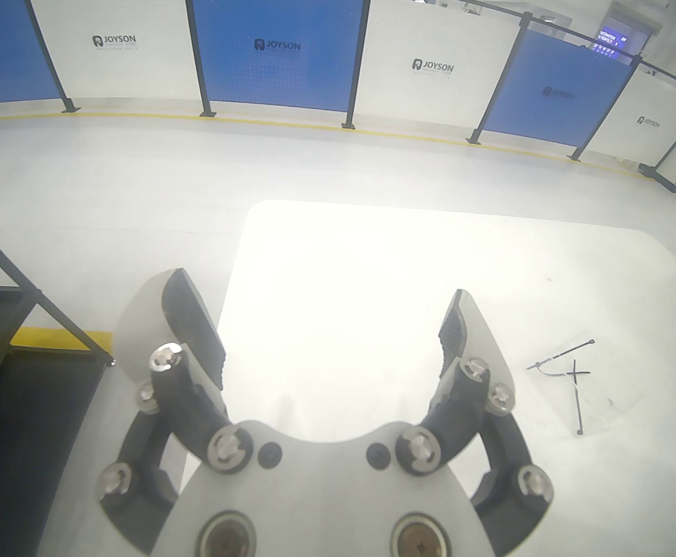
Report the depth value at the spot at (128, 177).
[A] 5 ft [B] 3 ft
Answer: [A]
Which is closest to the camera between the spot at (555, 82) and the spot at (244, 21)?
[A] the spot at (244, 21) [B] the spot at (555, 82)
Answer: [A]
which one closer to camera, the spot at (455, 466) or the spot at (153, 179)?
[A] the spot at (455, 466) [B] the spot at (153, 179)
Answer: [A]
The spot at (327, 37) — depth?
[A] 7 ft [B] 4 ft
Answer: [A]
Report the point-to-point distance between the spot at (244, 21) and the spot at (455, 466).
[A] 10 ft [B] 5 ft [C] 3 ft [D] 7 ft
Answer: [A]
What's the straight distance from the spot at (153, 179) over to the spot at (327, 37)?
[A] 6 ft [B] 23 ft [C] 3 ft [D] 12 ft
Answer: [A]
